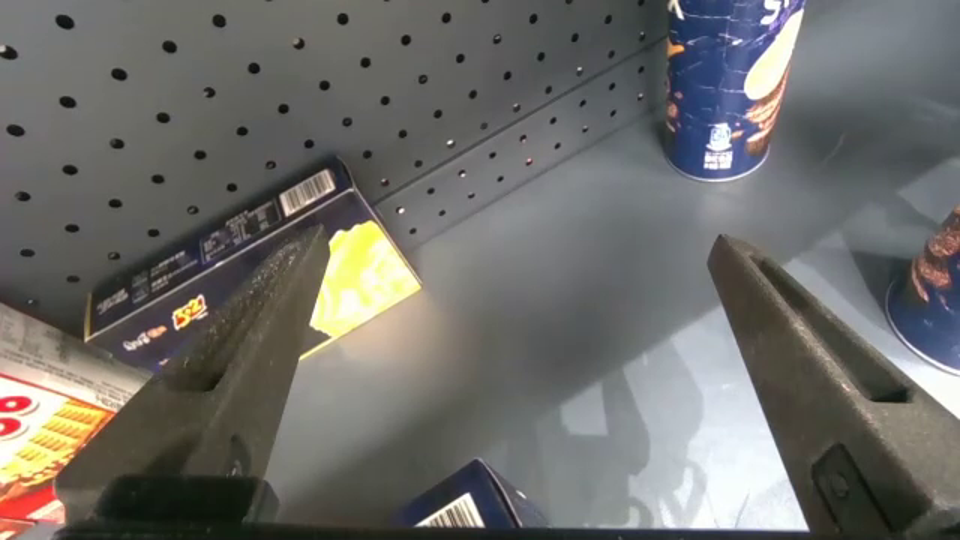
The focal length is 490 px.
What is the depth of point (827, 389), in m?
0.079
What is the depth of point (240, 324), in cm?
8.9
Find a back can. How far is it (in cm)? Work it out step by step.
Pixel: (728, 90)
Edges: (666, 85), (783, 92)
Size in pixels = sqrt((783 - 666)^2 + (92 - 85)^2) = 117 px
True size: about 6.5 cm
Distance from the camera = focal length * true size / size in pixels = 490 * 6.5 / 117 = 27.2 cm
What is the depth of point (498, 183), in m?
0.363
